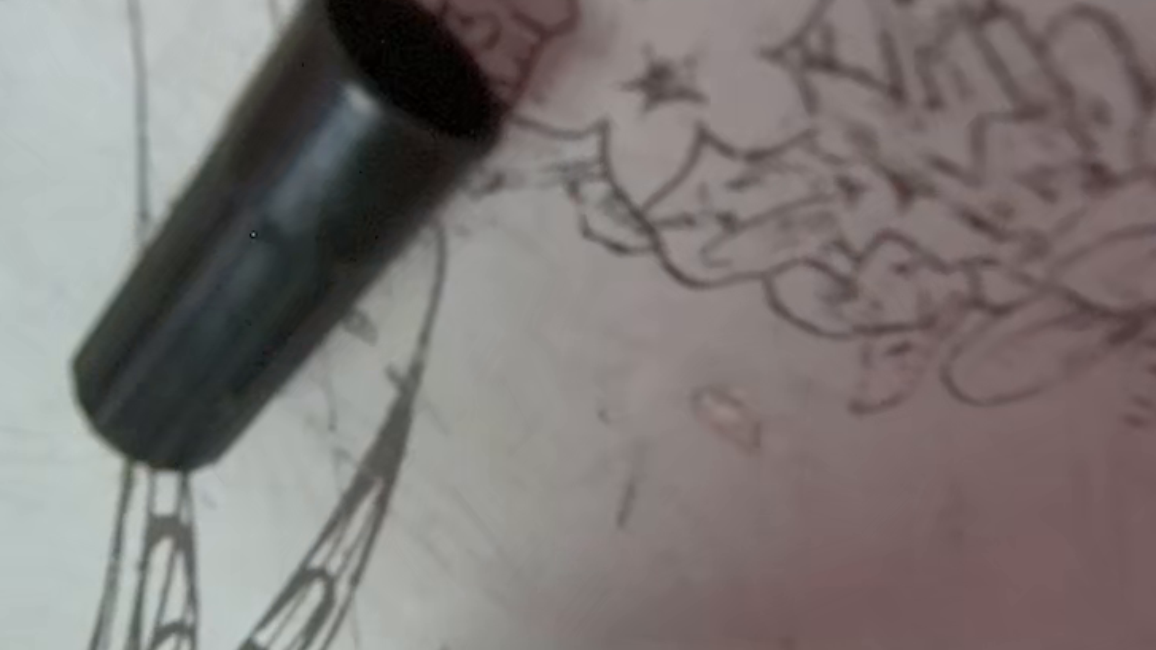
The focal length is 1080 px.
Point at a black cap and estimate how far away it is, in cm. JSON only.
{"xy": [296, 226], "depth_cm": 6.4}
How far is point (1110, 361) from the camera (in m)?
0.07
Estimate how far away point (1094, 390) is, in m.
0.07
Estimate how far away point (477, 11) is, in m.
0.07
